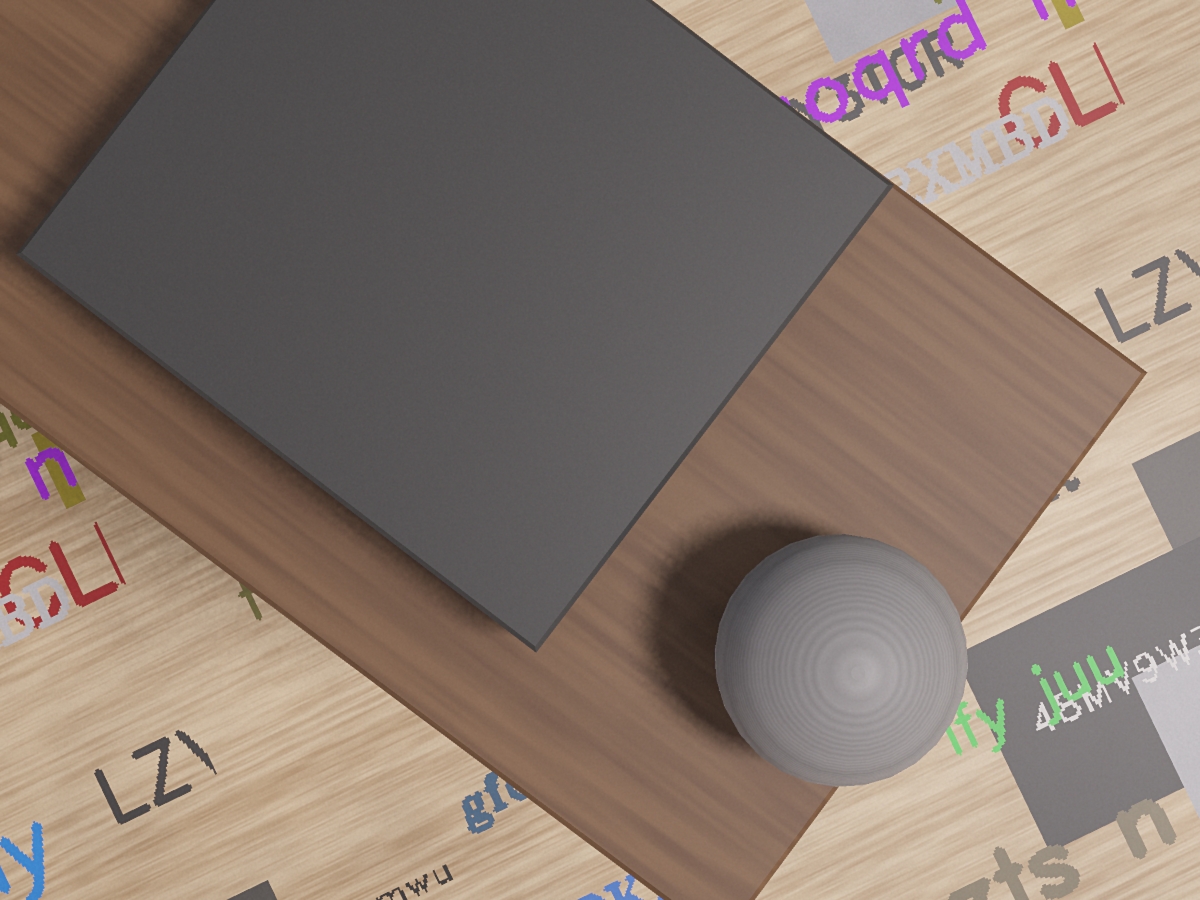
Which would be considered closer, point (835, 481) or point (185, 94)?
point (185, 94)

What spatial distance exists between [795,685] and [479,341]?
0.236ft

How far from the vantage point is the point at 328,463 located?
29.0 centimetres

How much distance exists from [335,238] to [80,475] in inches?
14.60

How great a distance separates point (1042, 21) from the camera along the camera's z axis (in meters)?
0.636

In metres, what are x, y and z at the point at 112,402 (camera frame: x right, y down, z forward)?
(-0.083, -0.008, 0.316)

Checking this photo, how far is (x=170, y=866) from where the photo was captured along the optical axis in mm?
632

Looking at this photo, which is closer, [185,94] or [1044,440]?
[185,94]

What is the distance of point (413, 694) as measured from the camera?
0.316 m

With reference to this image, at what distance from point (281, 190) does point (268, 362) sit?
2.7 centimetres

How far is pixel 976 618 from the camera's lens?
63.4cm

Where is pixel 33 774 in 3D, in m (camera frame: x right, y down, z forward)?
(-0.193, 0.110, 0.632)

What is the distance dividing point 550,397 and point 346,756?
36.9 cm

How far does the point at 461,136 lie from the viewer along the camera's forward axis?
0.291m

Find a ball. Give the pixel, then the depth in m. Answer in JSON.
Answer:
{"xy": [841, 660], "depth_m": 0.276}

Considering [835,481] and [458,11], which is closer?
[458,11]

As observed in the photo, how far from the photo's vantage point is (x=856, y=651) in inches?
10.88

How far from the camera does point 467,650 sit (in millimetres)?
316
